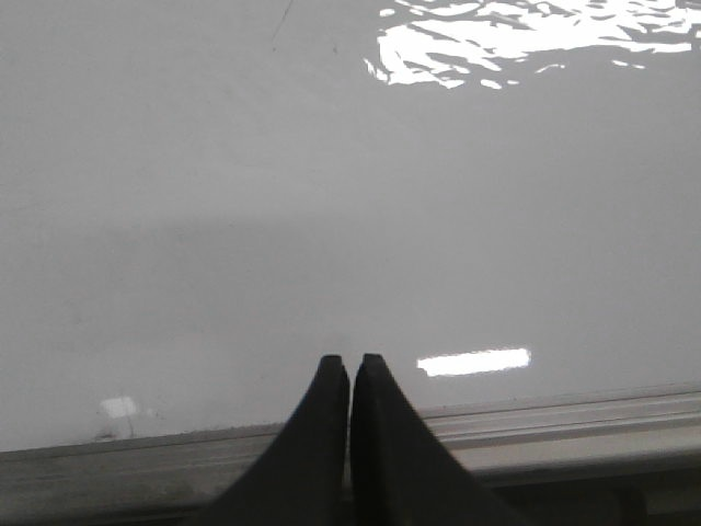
So how far is the surface at (35, 161) from the surface at (462, 157)?
Answer:
about 13.3 cm
I want to know how far the surface at (91, 298) is from the camera.
Answer:
about 16.6 cm
Report the depth value at the surface at (72, 214).
Answer:
about 16.9 cm
